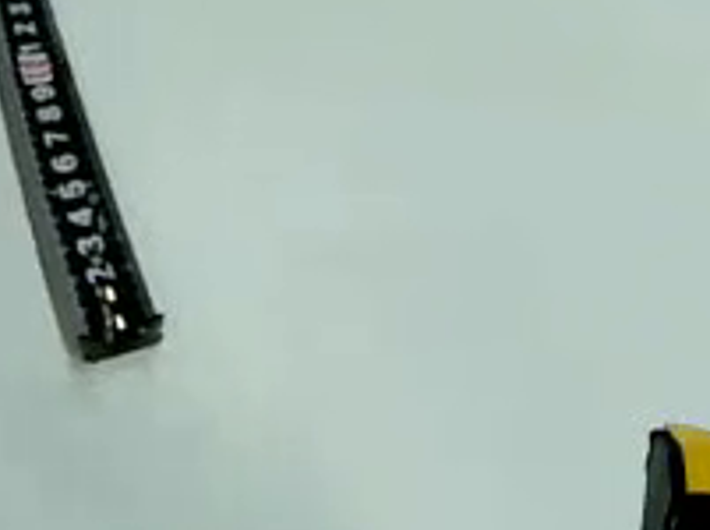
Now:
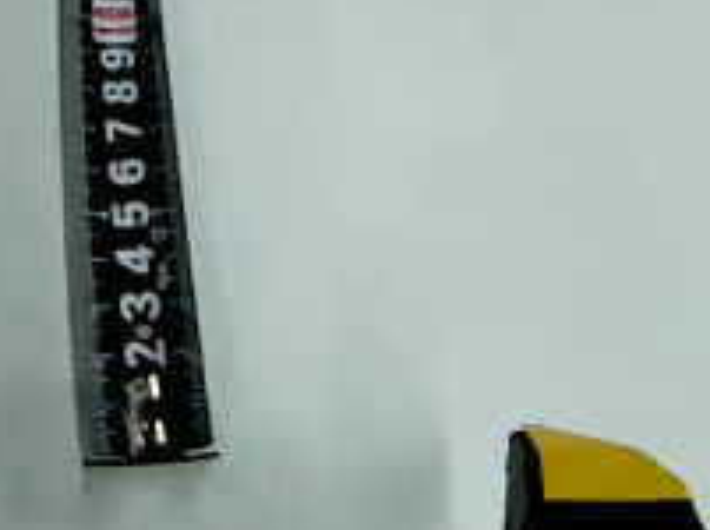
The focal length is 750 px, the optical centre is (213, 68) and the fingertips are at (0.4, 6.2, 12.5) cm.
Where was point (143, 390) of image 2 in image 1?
[104, 300]
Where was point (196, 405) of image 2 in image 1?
[140, 297]
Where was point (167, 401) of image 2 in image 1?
[122, 300]
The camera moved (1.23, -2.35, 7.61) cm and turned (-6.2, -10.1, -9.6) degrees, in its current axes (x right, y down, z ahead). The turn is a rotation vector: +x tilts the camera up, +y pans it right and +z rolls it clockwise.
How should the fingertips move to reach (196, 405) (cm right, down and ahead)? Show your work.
In image 1: (140, 297)
Lens distortion: large, but it has little effect on this depth
With the camera's turn undone = (140, 297) rotated by (6.2, 10.1, 9.6) degrees = (243, 206)
Parallax in y = 206 − 405 = -199 px
Pixels from centre = 206 − 68 = 138 px
Depth = (focal length × move down − pixels from centre × move ahead) ÷ parallax = (750 × (-2.35) − 138 × 7.61) ÷ (-199) = (-1762.5 − 1050.18) ÷ (-199) = -2812.68 ÷ (-199) = 14.1 cm
Right of the camera ≈ -0.4 cm
Down from the camera ≈ 6.8 cm
Offset = (right, down, depth) − fingertips = (-0.4, 6.8, 14.1) − (0.4, 6.2, 12.5) = (-0.8, 0.6, 1.6) cm
Between the fingers? no
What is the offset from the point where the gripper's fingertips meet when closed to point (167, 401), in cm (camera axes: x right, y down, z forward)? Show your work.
In image 1: (122, 300)
Lens distortion: large, but it has little effect on this depth
With the camera's turn undone = (122, 300) rotated by (6.2, 10.1, 9.6) degrees = (225, 205)
Parallax in y = 205 − 401 = -196 px
Pixels from centre = 205 − 68 = 137 px
Depth = (focal length × move down − pixels from centre × move ahead) ÷ parallax = (750 × (-2.35) − 137 × 7.61) ÷ (-196) = (-1762.5 − 1042.57) ÷ (-196) = -2805.07 ÷ (-196) = 14.3 cm
Right of the camera ≈ -0.9 cm
Down from the camera ≈ 6.8 cm
Offset = (right, down, depth) − fingertips = (-0.9, 6.8, 14.3) − (0.4, 6.2, 12.5) = (-1.3, 0.6, 1.8) cm
Between the fingers? no
